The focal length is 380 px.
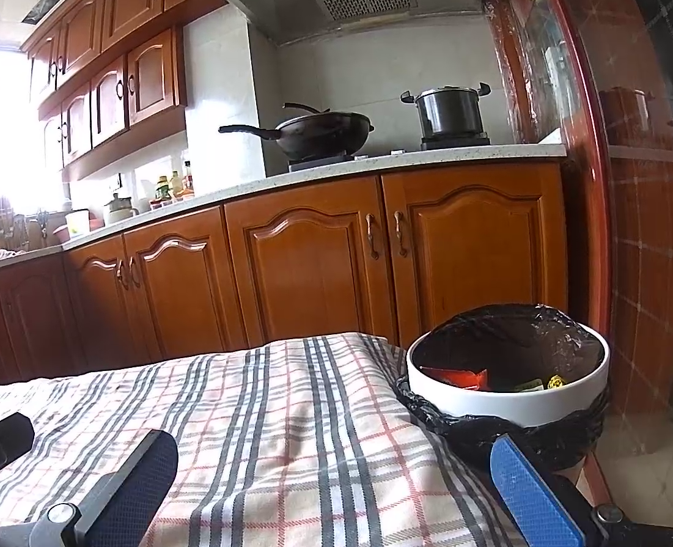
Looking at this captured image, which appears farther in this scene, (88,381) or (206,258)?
(206,258)

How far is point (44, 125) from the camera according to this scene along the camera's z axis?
153.2 centimetres

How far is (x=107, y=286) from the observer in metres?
1.18

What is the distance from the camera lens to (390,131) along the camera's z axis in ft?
4.41

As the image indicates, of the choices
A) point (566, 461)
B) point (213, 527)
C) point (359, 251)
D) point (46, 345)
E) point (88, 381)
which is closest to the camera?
point (213, 527)

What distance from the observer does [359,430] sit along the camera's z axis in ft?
0.83

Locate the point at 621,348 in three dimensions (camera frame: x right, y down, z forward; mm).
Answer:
(552, 122, 563)

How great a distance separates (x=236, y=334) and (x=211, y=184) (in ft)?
1.95

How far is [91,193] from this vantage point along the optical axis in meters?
1.81

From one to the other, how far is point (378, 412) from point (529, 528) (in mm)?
204

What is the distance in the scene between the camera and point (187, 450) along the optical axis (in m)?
0.25

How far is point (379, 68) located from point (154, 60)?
92.4cm

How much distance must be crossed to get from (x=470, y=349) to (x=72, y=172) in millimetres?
2179

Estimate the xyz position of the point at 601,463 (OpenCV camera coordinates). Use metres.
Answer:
(0.583, 0.386, 0.584)

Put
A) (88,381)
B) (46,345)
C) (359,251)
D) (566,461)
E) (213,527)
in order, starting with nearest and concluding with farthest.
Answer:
1. (213,527)
2. (566,461)
3. (88,381)
4. (359,251)
5. (46,345)

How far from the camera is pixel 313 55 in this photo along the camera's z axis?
1.36 metres

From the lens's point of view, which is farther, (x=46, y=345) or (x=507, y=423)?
(x=46, y=345)

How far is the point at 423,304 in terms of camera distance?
0.89 m

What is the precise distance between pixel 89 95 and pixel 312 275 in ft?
4.96

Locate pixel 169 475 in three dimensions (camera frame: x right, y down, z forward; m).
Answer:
(-0.050, 0.058, 0.091)

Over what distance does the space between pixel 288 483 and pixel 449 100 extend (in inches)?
41.24

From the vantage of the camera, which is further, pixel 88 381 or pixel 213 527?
pixel 88 381

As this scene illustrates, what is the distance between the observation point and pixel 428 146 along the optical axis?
0.98 metres
